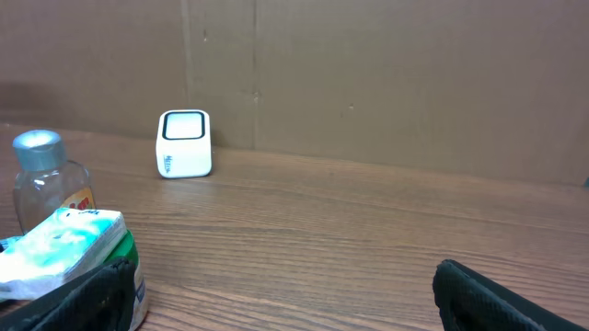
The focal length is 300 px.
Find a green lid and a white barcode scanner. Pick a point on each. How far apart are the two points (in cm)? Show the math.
Green lid: at (125, 249), depth ~ 24.3 cm
White barcode scanner: at (182, 143), depth ~ 50.7 cm
Offset across the image ~ 11.6 cm
Depth offset = 50.7 - 24.3 = 26.4 cm
Straight-line distance = sqrt(offset across the image**2 + depth offset**2) = sqrt(11.6**2 + 26.4**2) = 28.8 cm
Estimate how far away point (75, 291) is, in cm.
7.0
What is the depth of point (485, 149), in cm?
56.6
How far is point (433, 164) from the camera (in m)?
0.596
